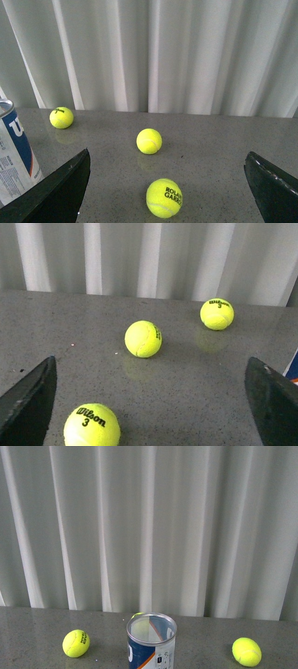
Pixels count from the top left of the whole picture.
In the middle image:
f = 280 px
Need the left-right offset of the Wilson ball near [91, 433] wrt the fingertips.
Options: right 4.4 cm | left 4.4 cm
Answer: left 4.4 cm
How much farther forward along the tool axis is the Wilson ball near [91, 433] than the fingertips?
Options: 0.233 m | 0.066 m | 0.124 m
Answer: 0.124 m
